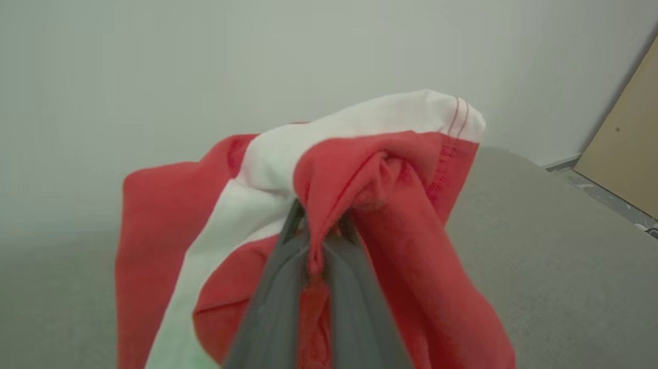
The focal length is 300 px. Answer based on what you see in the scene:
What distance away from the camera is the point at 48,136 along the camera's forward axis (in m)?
0.380

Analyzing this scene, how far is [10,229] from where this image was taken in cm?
41.2

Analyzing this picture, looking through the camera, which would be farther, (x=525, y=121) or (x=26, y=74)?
(x=525, y=121)

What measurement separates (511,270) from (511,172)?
0.838 feet

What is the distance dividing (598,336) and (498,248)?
0.393ft

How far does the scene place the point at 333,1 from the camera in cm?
46.8

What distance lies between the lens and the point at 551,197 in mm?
482

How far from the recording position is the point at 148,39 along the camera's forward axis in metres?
0.382

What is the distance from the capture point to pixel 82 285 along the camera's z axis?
0.277m

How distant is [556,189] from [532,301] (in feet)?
0.921

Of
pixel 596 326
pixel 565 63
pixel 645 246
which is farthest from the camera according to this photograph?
pixel 565 63

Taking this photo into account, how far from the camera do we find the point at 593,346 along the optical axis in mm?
283

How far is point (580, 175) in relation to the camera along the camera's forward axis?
117.8cm

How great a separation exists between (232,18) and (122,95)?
18.5cm

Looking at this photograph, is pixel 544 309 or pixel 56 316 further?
pixel 544 309

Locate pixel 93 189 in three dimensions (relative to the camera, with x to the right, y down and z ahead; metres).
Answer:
(-0.360, 0.008, 0.442)

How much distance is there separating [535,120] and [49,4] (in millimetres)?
1098

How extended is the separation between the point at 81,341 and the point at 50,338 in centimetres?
2.8

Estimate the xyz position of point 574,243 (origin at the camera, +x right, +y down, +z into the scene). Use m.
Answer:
(0.317, 0.076, 0.395)

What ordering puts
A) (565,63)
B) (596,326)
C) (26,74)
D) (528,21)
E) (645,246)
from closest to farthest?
(596,326) → (26,74) → (645,246) → (528,21) → (565,63)

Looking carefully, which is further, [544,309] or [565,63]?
[565,63]

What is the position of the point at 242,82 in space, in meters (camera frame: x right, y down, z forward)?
(-0.133, -0.158, 0.468)

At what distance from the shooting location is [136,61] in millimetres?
388
